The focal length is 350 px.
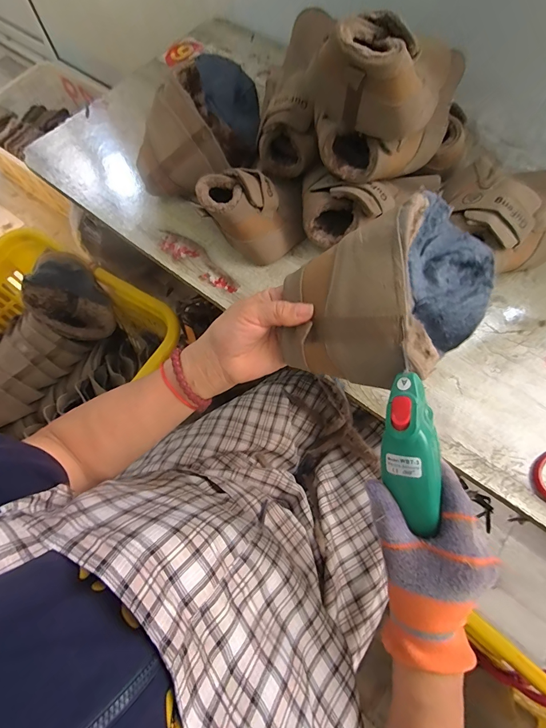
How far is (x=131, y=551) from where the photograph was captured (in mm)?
222

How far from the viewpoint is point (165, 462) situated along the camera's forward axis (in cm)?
45.9

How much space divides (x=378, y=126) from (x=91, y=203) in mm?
504

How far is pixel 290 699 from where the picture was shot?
252 millimetres

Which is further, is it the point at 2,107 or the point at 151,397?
the point at 2,107

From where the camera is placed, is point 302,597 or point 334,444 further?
point 334,444

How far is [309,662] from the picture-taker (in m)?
0.29

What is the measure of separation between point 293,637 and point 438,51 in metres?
0.73

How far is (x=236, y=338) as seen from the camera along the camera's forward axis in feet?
1.02

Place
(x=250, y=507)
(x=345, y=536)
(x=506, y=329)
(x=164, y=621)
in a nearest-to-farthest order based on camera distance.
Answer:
(x=164, y=621), (x=250, y=507), (x=345, y=536), (x=506, y=329)

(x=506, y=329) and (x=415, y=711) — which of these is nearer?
(x=415, y=711)

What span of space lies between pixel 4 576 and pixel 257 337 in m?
0.23

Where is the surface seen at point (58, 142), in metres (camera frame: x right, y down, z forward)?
(-0.429, -0.442, 0.695)

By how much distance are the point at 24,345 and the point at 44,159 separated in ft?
1.40

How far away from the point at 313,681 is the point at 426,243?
42.4 centimetres

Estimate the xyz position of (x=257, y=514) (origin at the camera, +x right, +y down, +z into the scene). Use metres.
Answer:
(-0.019, 0.182, 0.427)

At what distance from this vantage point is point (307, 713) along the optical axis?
260 mm

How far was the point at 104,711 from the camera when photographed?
0.17 metres

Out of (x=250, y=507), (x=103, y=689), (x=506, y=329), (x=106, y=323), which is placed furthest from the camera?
(x=106, y=323)

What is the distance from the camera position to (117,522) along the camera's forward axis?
242mm

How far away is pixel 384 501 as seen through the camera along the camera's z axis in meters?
0.27

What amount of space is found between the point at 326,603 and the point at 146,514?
0.898 feet

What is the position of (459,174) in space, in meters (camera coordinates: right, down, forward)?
(0.310, -0.314, 0.586)
